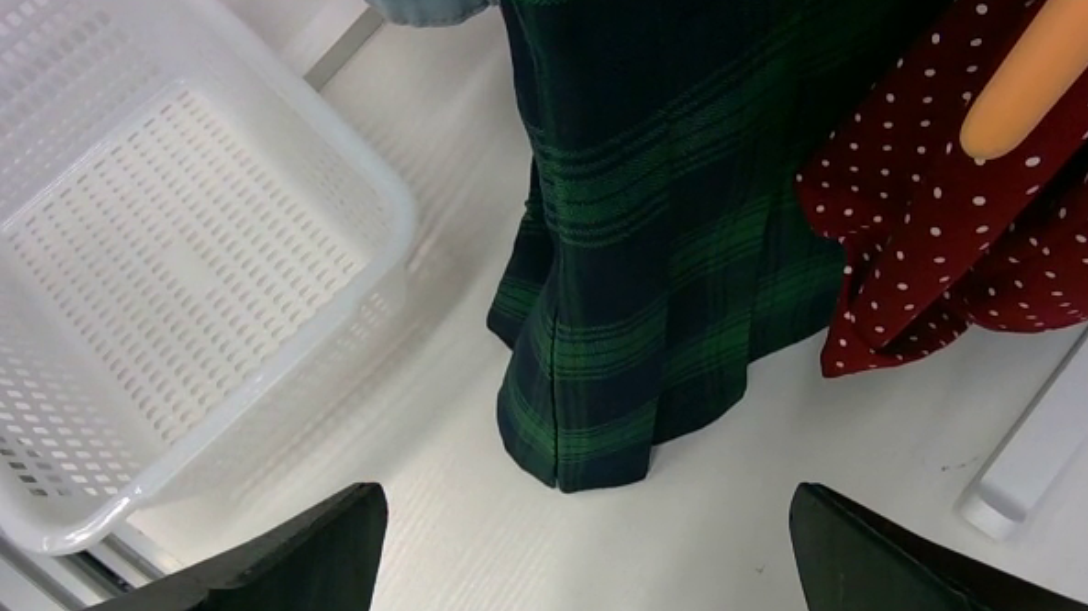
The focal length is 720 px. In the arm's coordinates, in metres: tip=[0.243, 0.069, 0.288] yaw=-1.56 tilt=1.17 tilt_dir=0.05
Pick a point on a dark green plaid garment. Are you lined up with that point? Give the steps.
Dark green plaid garment: pixel (679, 81)
Going straight down, the gripper lands at: (636, 580)
Error right in the image ≈ 0.025 m
Error up in the image ≈ 0.127 m
Image right, in the arm's axes = (cos(yaw), sin(yaw)) = (cos(-1.56), sin(-1.56)) = (0.011, -1.000)
Image up, in the arm's axes = (-sin(yaw), cos(yaw)) = (1.000, 0.011)
Move = error right × image right + error up × image up = 0.025 × (0.011, -1.000) + 0.127 × (1.000, 0.011) = (0.127, -0.024) m
Target = tip + move = (0.243, 0.069) + (0.127, -0.024) = (0.370, 0.045) m
Distance to move = √(0.127² + (-0.024)²) = 0.129 m
Lined up (within 0.02 m)? 0.129 ≥ 0.02, so no
